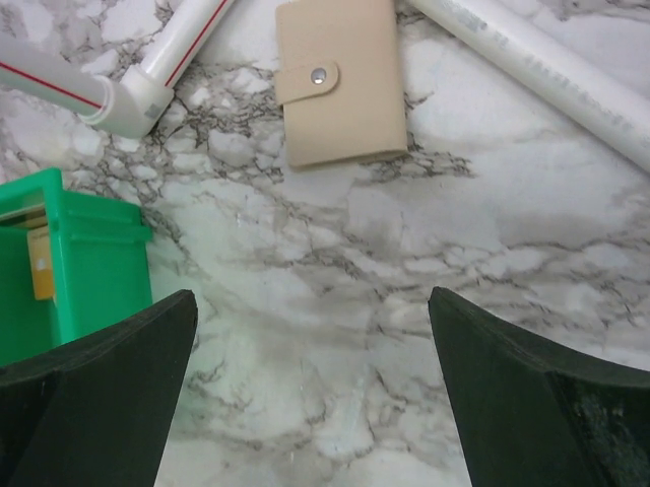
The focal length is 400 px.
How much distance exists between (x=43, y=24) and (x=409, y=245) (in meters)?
0.369

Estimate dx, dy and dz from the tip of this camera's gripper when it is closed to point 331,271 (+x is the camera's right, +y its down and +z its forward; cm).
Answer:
(0.9, -0.3, 11.0)

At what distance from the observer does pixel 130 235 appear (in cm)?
27.6

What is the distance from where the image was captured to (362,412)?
9.80 inches

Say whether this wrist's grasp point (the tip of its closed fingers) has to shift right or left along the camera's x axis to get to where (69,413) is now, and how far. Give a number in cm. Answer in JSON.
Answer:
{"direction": "left", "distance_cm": 4.3}

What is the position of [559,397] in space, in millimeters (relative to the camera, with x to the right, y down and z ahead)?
(39, 25, 66)

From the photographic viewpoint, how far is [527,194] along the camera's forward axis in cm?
22.7

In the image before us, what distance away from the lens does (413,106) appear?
24.8cm

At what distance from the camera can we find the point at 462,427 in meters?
0.114

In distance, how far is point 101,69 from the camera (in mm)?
324

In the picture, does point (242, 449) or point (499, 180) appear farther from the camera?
point (242, 449)

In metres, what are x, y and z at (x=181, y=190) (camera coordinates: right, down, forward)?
(-0.109, -0.041, 0.295)

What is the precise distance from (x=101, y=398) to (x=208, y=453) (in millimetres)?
227

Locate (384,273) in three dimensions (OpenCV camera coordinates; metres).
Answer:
(0.035, 0.017, 0.249)

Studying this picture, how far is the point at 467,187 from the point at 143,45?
27.1 centimetres

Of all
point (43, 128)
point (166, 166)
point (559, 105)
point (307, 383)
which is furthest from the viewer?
point (43, 128)

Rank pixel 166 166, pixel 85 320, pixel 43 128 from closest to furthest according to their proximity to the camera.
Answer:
pixel 85 320, pixel 166 166, pixel 43 128

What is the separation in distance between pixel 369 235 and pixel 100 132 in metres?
0.238

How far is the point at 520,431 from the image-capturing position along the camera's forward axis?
0.261 ft

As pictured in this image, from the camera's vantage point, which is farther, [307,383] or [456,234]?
[307,383]

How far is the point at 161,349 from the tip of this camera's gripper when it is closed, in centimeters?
5.5

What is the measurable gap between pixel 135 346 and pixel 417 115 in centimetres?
21.0

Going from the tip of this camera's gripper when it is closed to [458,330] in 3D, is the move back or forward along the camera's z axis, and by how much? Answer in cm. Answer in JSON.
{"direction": "back", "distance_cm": 3.3}

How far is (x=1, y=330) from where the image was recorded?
285 mm

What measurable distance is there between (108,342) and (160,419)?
3.5 cm

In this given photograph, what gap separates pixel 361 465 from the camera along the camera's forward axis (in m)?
0.248

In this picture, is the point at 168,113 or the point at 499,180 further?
the point at 168,113
